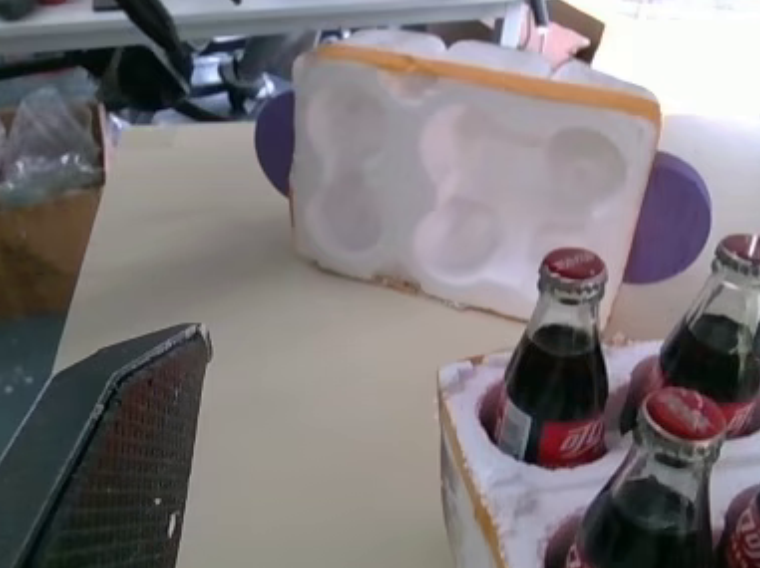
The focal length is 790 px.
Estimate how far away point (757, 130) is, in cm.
88.9
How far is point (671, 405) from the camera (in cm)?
26.1
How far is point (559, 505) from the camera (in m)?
0.335
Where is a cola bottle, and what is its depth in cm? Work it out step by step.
Position in the image: (557, 375)
Endpoints: (549, 467), (557, 250)
Size in the image = √((557 − 549)² + (467 − 250)²) = 217 px
True size ≈ 10.0 cm
Depth = focal length × true size ÷ size in the image = 790 × 10.0 ÷ 217 = 36.4 cm
